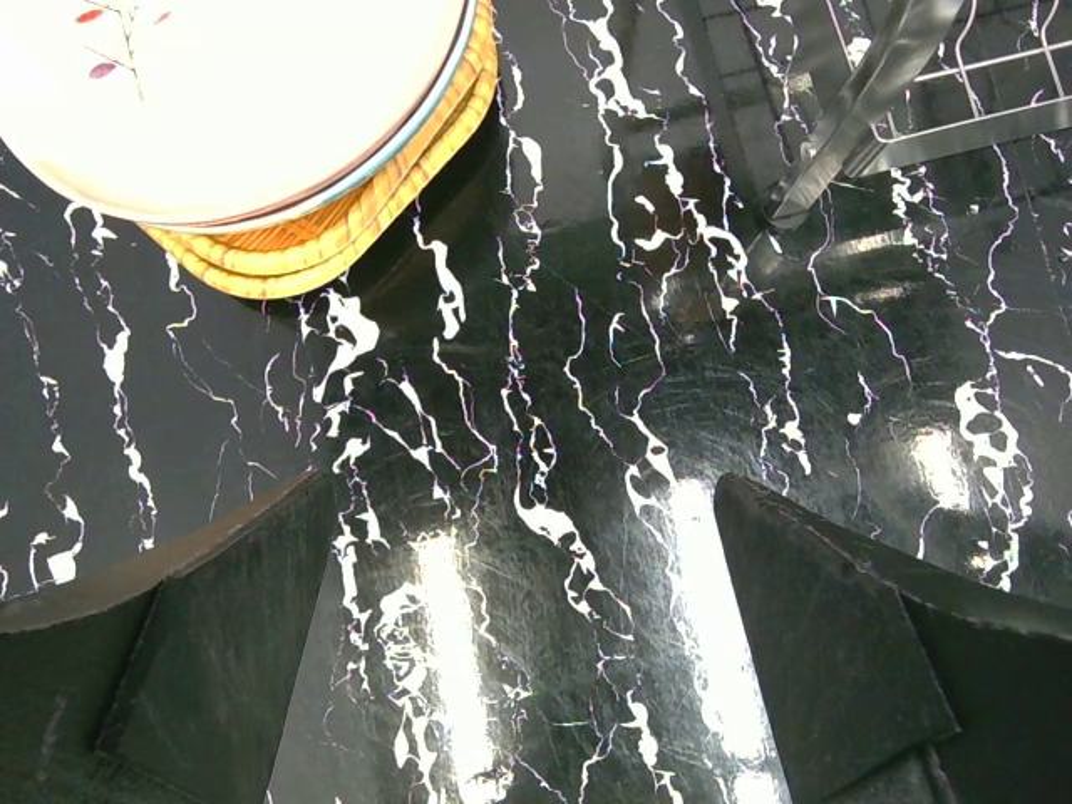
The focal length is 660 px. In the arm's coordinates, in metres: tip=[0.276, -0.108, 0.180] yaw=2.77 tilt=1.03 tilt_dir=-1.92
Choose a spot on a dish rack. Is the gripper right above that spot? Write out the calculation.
Dish rack: pixel (955, 76)
Going straight down, the gripper lands at: (547, 504)
Offset right in the picture ≈ 0.211 m
Offset up in the picture ≈ 0.223 m
Picture right, in the arm's axes = (cos(yaw), sin(yaw)) = (cos(2.77), sin(2.77)) = (-0.932, 0.363)
Picture up, in the arm's axes = (-sin(yaw), cos(yaw)) = (-0.363, -0.932)
Move = offset right · picture right + offset up · picture up = 0.211 · (-0.932, 0.363) + 0.223 · (-0.363, -0.932) = (-0.278, -0.131) m
New position = tip + move = (0.276, -0.108) + (-0.278, -0.131) = (-0.002, -0.239) m
Distance to move = √((-0.278)² + (-0.131)²) = 0.307 m
Lined up (within 0.02 m)? 0.307 ≥ 0.02, so no
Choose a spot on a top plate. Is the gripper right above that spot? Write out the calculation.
Top plate: pixel (158, 109)
Going straight down, the gripper lands at: (547, 504)
Offset right in the picture ≈ -0.155 m
Offset up in the picture ≈ 0.153 m
Picture right, in the arm's axes = (cos(yaw), sin(yaw)) = (cos(2.77), sin(2.77)) = (-0.932, 0.363)
Picture up, in the arm's axes = (-sin(yaw), cos(yaw)) = (-0.363, -0.932)
Move = offset right · picture right + offset up · picture up = -0.155 · (-0.932, 0.363) + 0.153 · (-0.363, -0.932) = (0.089, -0.199) m
New position = tip + move = (0.276, -0.108) + (0.089, -0.199) = (0.365, -0.307) m
Distance to move = √(0.089² + (-0.199)²) = 0.218 m
Lined up (within 0.02 m)? 0.218 ≥ 0.02, so no
